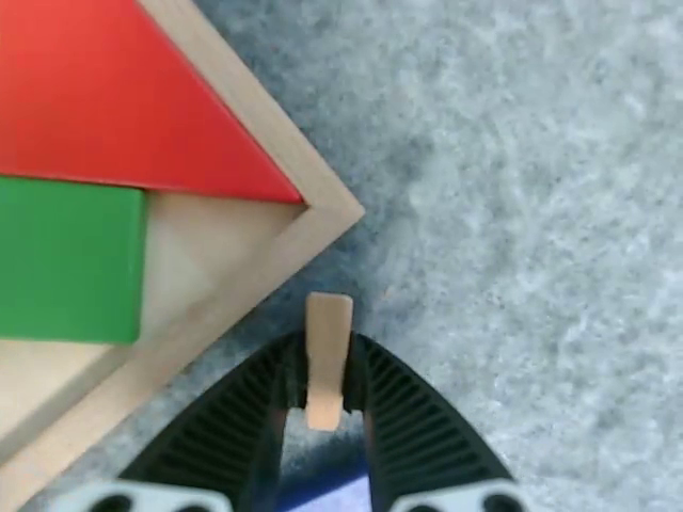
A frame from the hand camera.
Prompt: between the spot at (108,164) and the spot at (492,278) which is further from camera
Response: The spot at (492,278).

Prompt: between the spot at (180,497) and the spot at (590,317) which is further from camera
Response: The spot at (590,317).

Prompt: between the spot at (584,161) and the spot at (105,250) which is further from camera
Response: The spot at (584,161).

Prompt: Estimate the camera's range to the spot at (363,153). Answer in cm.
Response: About 12.6 cm.

